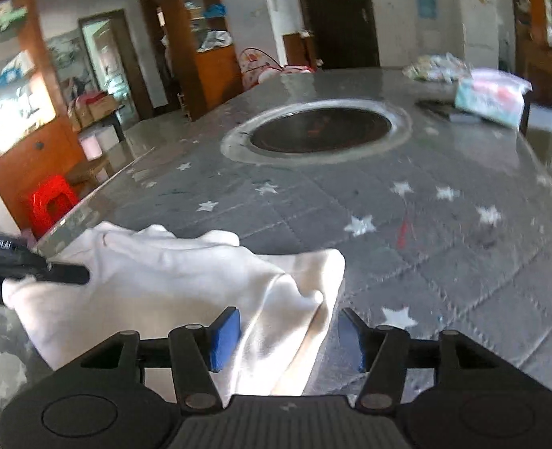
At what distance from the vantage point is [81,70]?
354.5cm

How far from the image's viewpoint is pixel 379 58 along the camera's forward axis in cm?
366.3

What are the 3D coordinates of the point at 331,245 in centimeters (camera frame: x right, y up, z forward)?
(4.5, -1.7, 23.5)

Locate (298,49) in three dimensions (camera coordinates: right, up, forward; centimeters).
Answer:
(27.9, 234.8, 350.1)

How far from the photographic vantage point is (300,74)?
93.4cm

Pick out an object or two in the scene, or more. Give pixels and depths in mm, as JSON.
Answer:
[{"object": "cream garment", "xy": [176, 281], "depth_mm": 204}, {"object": "round dark inset", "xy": [321, 130], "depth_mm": 457}]

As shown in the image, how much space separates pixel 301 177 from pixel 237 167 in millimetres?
100

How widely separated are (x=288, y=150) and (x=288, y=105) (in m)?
0.261

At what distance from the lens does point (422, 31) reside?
3048 millimetres

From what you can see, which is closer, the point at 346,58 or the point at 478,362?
the point at 478,362

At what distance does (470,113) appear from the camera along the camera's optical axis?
0.407 metres

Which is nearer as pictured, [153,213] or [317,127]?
[153,213]

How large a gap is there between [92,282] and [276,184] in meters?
0.217

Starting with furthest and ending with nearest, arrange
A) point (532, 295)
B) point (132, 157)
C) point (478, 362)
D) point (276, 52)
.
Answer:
point (276, 52), point (132, 157), point (532, 295), point (478, 362)

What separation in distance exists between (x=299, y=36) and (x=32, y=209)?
11.979 feet

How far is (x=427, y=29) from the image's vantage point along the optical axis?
2.996m

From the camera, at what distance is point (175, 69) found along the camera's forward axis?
3058 millimetres

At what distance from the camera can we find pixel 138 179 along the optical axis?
1.492 ft
